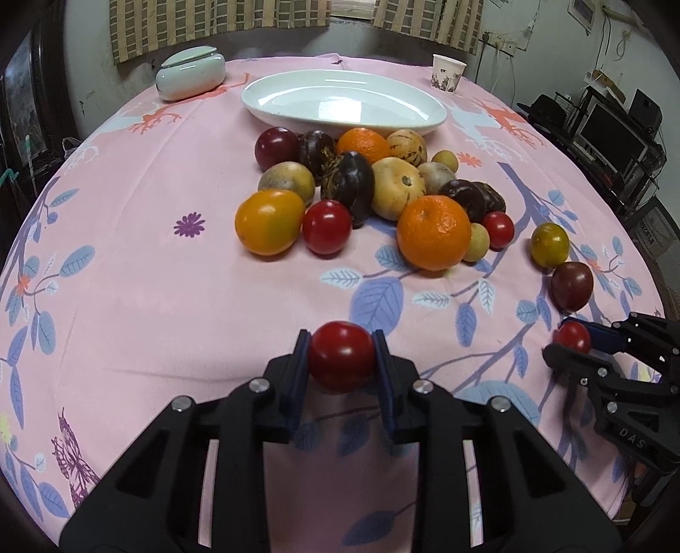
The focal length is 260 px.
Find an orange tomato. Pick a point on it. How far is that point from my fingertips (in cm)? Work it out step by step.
Where the fingertips would meet: pixel (339, 338), depth ≈ 13.1 cm
Orange tomato: pixel (270, 221), depth ≈ 13.7 cm
Forward = object depth - fingertip depth = 13.7 - 13.1 = 0.6 cm
Right of the fingertips ≈ -3.7 cm
Down from the fingertips ≈ -6.1 cm
Distance = √(forward² + right² + down²) = √(0.6² + (-3.7)² + (-6.1)²) = 7.2 cm
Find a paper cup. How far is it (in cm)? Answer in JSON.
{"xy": [447, 72], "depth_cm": 37.9}
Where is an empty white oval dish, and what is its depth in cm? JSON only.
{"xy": [344, 102], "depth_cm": 30.5}
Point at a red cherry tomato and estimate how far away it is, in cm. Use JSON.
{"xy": [341, 355], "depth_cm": 10.2}
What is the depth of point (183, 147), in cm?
22.2
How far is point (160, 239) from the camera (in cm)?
15.5
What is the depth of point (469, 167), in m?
0.249
